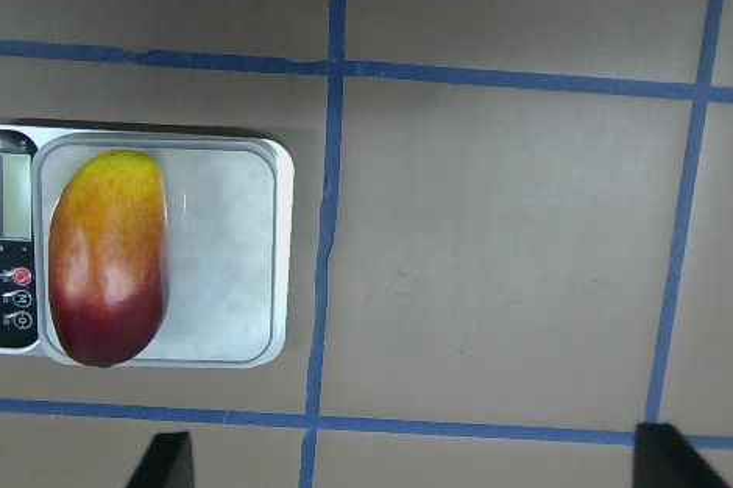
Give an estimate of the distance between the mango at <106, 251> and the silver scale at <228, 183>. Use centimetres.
Approximately 8.2 cm
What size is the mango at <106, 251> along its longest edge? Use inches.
Approximately 4.6 in
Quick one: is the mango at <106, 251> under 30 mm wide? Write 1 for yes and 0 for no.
0
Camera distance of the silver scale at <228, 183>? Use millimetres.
Approximately 432 mm
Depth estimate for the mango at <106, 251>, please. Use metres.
Approximately 0.385 m
